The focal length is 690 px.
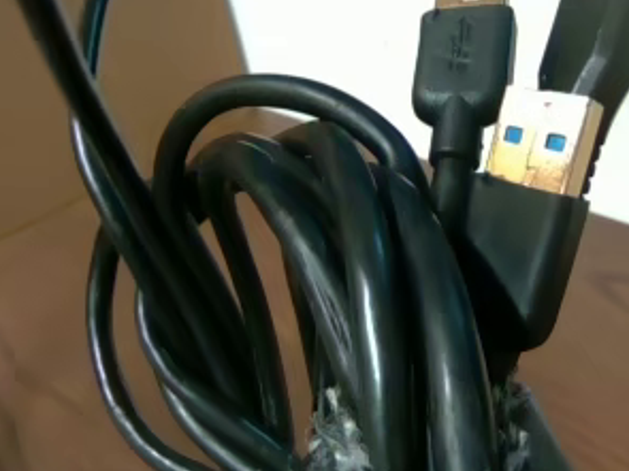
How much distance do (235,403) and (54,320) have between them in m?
0.76

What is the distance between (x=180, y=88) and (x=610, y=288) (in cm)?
74.5

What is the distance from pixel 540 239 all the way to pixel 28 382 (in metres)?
0.78

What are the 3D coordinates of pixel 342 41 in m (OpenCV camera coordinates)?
(0.042, -0.275, 0.976)

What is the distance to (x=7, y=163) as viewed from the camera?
100.6 centimetres

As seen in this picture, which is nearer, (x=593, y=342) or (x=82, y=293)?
(x=593, y=342)

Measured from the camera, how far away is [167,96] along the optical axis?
1126 millimetres

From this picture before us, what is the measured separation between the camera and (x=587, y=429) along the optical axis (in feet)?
1.82

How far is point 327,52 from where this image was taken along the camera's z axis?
101.2 centimetres

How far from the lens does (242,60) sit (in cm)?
119.4

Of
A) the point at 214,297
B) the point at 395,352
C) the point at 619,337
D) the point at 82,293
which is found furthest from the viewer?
the point at 82,293

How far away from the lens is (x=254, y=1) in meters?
1.09

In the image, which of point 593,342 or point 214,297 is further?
point 593,342

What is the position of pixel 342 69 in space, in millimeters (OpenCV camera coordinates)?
(43, -242, 1006)

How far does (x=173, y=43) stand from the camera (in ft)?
3.63

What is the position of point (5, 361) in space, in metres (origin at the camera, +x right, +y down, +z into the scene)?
(-0.334, 0.138, 0.820)

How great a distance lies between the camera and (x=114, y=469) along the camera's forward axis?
653 mm

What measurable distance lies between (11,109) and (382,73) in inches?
19.65

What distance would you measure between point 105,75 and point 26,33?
123mm

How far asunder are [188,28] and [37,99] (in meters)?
0.25

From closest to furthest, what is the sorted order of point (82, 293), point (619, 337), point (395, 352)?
point (395, 352) < point (619, 337) < point (82, 293)

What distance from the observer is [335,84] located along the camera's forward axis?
1.04 metres
